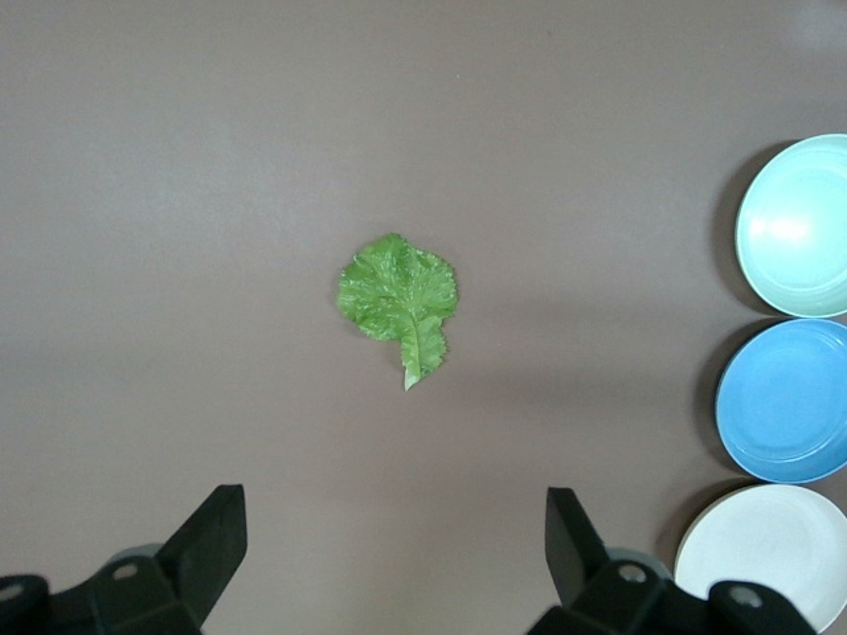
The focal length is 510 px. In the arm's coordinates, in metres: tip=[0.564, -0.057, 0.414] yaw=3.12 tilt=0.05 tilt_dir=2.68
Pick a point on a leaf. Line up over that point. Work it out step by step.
Leaf: at (399, 294)
Spot straight below the gripper: (402, 340)
Offset right in the image: about -0.003 m
Offset up in the image: about 0.050 m
Image right, in the arm's axes = (cos(yaw), sin(yaw)) = (cos(3.12), sin(3.12)) = (-1.000, 0.022)
Image up, in the arm's axes = (-sin(yaw), cos(yaw)) = (-0.022, -1.000)
Move = offset right * image right + offset up * image up = -0.003 * (-1.000, 0.022) + 0.050 * (-0.022, -1.000) = (0.002, -0.050) m
New position = tip + move = (0.564, -0.057) + (0.002, -0.050) = (0.566, -0.107) m
Length of the move = sqrt(0.002^2 + (-0.050)^2) = 0.050 m
Already lined up (within 0.02 m)? 0.050 >= 0.02, so no
